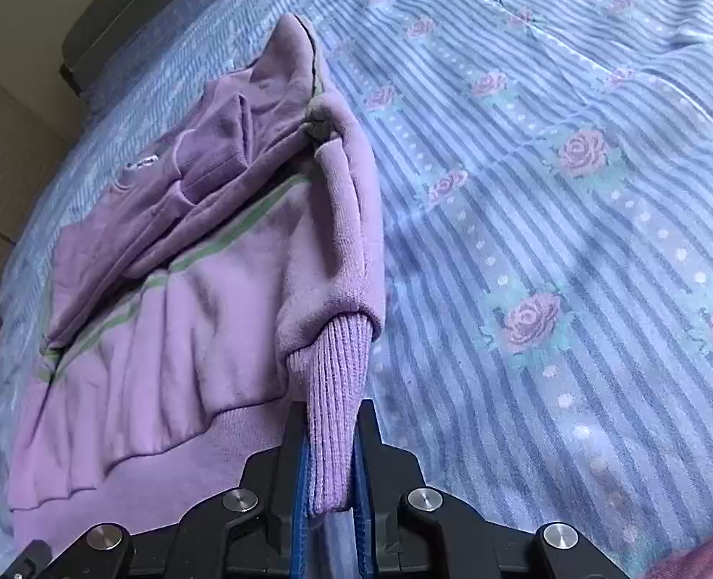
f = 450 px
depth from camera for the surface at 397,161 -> 215 mm
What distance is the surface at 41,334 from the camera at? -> 379 mm
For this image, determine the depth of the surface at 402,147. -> 217 mm
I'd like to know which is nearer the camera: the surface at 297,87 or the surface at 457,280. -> the surface at 457,280
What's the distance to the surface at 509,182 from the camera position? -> 161 mm
